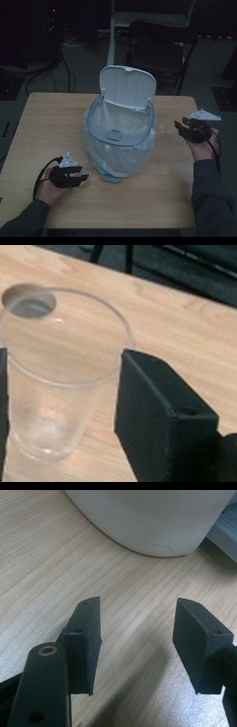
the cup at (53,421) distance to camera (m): 0.204
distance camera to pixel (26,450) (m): 0.242
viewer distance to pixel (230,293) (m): 1.452
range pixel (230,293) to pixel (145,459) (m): 1.433
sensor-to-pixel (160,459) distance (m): 0.082
